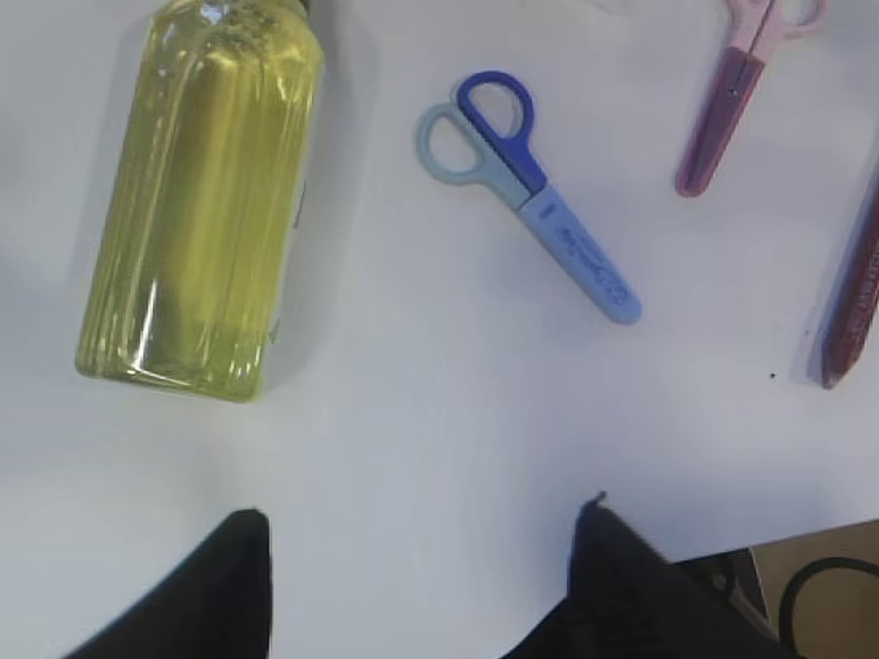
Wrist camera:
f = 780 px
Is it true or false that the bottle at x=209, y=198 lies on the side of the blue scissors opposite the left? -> false
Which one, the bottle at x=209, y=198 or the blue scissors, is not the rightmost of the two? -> the bottle
